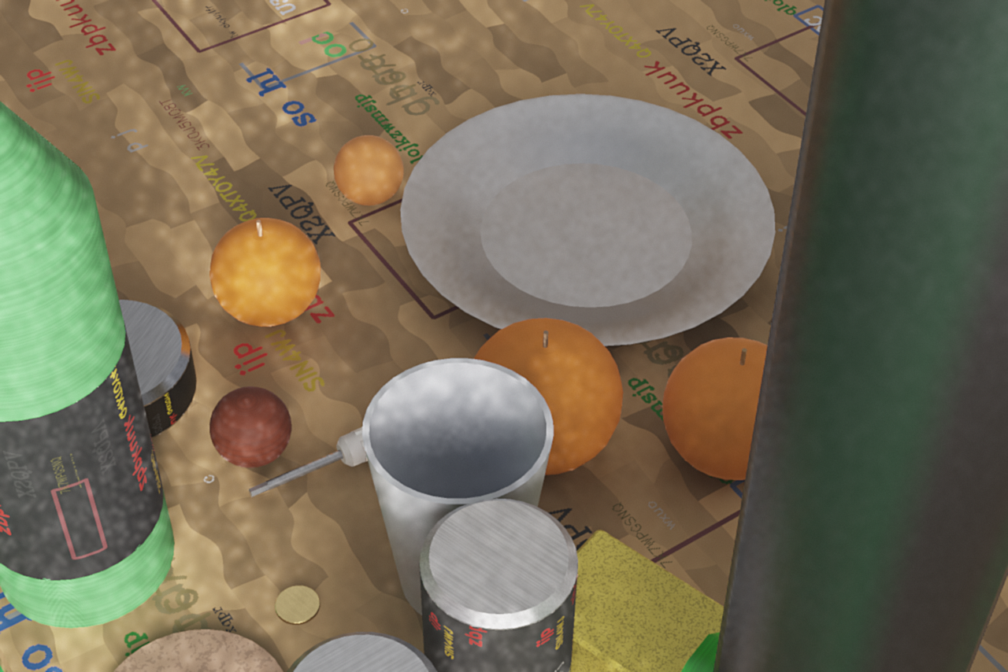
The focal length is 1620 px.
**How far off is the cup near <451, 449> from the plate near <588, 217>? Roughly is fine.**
about 25 cm

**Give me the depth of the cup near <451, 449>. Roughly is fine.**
about 79 cm

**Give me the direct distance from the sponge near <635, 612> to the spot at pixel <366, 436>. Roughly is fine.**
about 15 cm

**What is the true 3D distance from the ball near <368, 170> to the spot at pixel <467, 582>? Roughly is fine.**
about 37 cm

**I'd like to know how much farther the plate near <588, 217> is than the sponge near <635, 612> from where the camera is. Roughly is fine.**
about 24 cm

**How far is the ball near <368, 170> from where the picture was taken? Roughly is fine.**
about 97 cm

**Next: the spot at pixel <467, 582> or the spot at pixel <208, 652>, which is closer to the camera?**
the spot at pixel <467, 582>

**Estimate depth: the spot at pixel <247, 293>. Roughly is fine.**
about 89 cm

